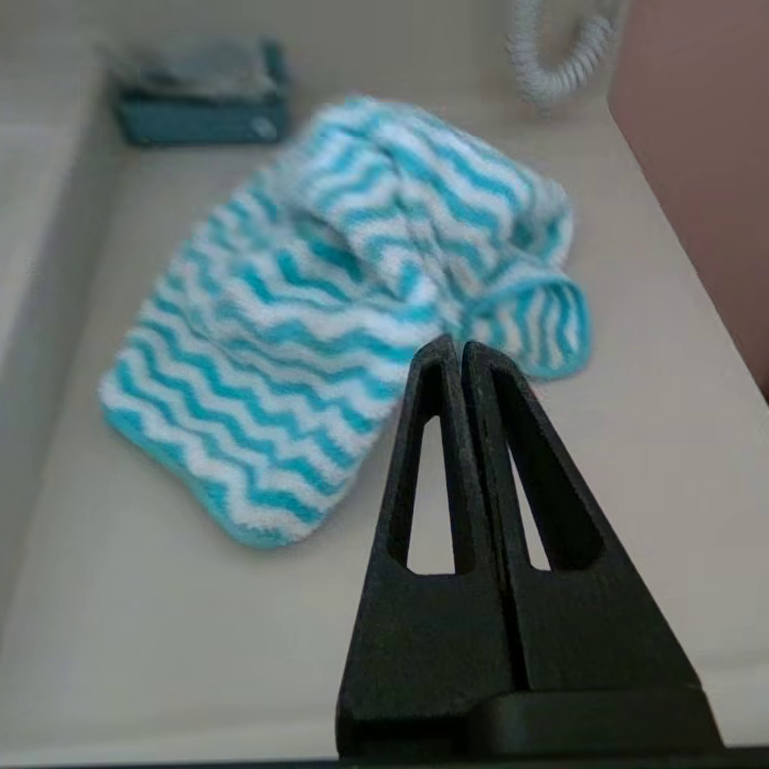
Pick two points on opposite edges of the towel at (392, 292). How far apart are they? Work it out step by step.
Real span ≈ 21.4 cm
Edge pixels: (186, 482), (527, 168)
Span in the image = √((527 − 186)² + (482 − 168)²) = 464 px
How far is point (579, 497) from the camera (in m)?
0.092
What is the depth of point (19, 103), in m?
0.402
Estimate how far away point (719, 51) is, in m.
0.488
